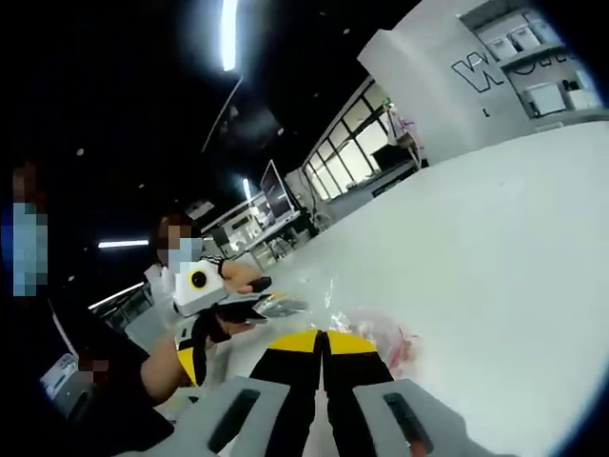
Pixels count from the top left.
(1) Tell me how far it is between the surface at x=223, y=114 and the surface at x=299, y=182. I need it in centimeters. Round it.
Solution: From the surface at x=223, y=114 to the surface at x=299, y=182 it is 513 centimeters.
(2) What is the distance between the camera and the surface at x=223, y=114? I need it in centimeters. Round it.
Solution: From where the picture was taken, the surface at x=223, y=114 is about 74 centimeters away.
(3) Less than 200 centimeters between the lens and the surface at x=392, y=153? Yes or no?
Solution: No.
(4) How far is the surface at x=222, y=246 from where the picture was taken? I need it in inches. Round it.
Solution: The z-distance from the camera to the surface at x=222, y=246 is 141 inches.
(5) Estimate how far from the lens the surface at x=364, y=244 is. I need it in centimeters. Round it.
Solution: The depth of the surface at x=364, y=244 is 44 centimeters.
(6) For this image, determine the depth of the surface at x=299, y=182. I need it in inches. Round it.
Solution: Seen from the camera, the surface at x=299, y=182 lies at a depth of 227 inches.
